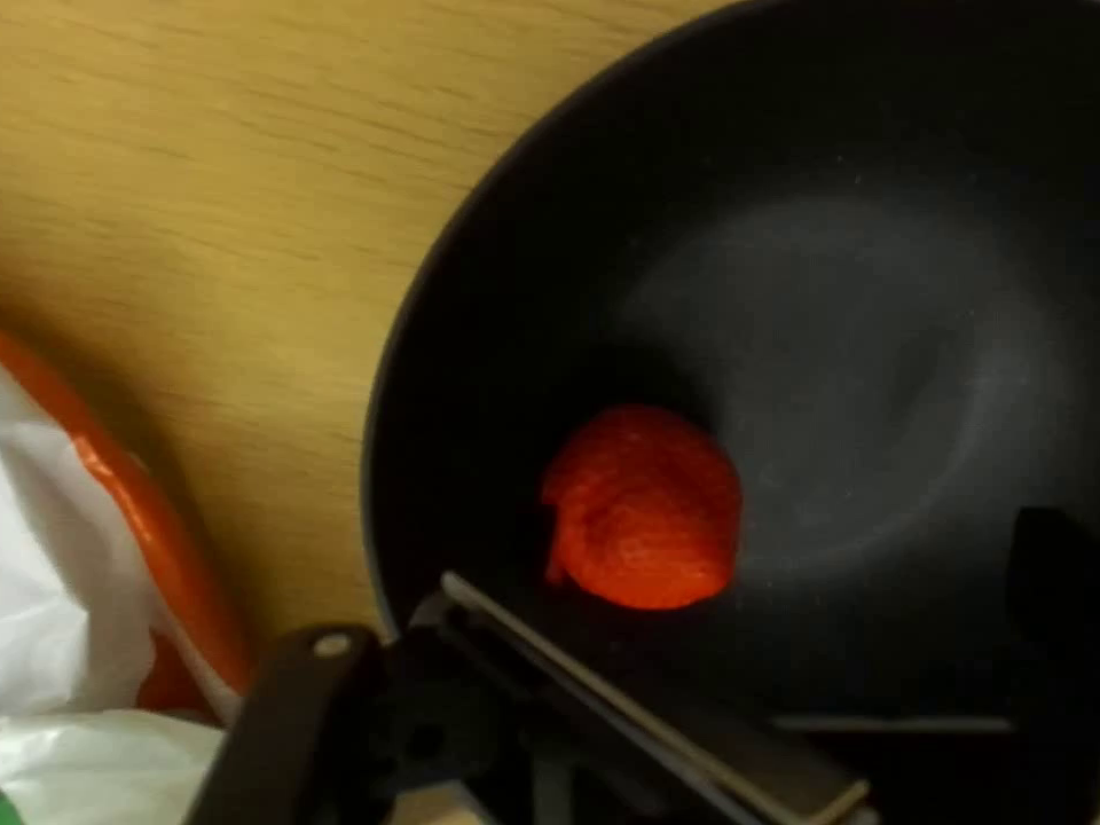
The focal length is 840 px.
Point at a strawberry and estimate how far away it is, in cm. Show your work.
Pixel: (643, 494)
Opposite edges: (641, 406), (641, 609)
Size in the image = 609 − 406 = 203 px
Actual size ≈ 4.1 cm
Distance from the camera = focal length × actual size ÷ size in the image = 840 × 4.1 ÷ 203 = 17.0 cm
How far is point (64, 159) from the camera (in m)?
0.177
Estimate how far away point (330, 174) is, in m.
0.180
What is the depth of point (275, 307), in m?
0.191
